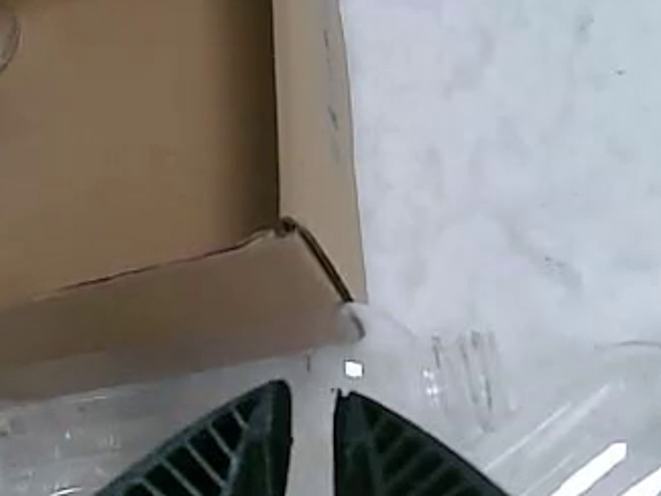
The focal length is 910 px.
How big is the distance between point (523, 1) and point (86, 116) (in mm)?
134

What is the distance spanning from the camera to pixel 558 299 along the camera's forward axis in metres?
0.205

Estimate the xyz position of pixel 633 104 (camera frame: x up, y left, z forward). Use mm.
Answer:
(35, -74, 226)

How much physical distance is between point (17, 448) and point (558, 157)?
0.156 meters

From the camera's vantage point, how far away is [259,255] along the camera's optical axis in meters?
0.189

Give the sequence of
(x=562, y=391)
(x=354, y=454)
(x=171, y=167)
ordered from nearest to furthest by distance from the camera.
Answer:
(x=354, y=454), (x=562, y=391), (x=171, y=167)

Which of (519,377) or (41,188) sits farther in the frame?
(41,188)

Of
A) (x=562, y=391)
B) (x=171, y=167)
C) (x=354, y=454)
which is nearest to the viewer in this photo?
(x=354, y=454)

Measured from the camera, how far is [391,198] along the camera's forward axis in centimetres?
23.6

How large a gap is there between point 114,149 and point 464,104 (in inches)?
4.06

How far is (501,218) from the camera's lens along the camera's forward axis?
0.221 meters

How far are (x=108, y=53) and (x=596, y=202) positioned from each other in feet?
0.535

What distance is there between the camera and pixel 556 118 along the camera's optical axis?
23.1 cm

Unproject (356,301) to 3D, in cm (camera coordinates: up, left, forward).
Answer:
(-1.3, -0.6, 21.6)

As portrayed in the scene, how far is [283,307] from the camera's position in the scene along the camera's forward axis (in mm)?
208

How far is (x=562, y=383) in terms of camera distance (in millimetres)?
195

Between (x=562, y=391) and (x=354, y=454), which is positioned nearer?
(x=354, y=454)

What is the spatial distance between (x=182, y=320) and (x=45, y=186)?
0.093m

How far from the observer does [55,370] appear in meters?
0.231

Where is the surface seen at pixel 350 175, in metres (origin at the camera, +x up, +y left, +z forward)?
(0.019, -0.005, 0.238)

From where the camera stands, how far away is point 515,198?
223mm

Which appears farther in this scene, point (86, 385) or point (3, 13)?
point (3, 13)

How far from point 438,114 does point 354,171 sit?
2.7 cm
